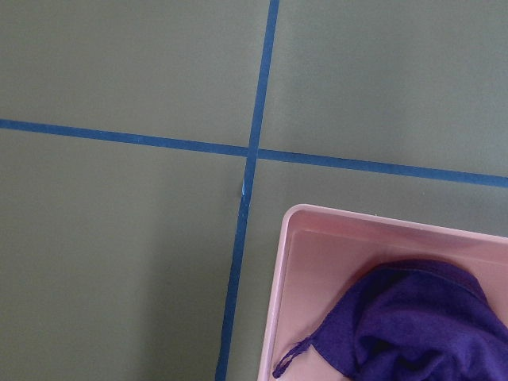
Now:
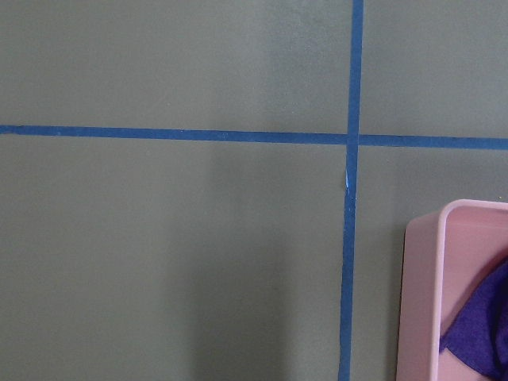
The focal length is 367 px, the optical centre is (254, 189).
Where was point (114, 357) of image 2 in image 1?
[11, 337]
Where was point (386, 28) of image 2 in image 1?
[291, 58]
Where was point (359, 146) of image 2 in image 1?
[258, 159]
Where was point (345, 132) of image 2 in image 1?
[247, 145]
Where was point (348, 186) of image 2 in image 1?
[243, 193]
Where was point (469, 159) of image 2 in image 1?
[351, 179]
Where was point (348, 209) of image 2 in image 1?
[241, 214]
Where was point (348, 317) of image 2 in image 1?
[231, 314]
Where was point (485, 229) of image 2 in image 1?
[358, 242]
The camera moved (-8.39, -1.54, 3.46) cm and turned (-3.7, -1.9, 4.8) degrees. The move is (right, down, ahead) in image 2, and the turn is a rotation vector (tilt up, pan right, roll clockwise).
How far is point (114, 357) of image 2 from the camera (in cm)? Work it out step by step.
Match in image 1: (11, 337)
Lens distortion: small
Corrected for the turn = (11, 337) rotated by (3.7, 1.9, -4.8) degrees = (45, 326)
Disparity in x = 45 - 114 = -69 px
Pixels from centre = 45 - 254 = -209 px
Depth = (focal length × move right - pixels from centre × move ahead) / disparity = (367 × (-8.39) - (-209) × 3.46) / (-69) = (-3079.13 - (-723.14)) / (-69) = -2355.99 / (-69) = 34.1 cm
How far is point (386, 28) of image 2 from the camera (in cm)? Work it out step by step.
Match in image 1: (291, 58)
Lens distortion: small
Corrected for the turn = (291, 58) rotated by (3.7, 1.9, -4.8) degrees = (292, 27)
Disparity in x = 292 - 386 = -94 px
Pixels from centre = 292 - 254 = 38 px
Depth = (focal length × move right - pixels from centre × move ahead) / disparity = (367 × (-8.39) - 38 × 3.46) / (-94) = (-3079.13 - 131.48) / (-94) = -3210.61 / (-94) = 34.2 cm
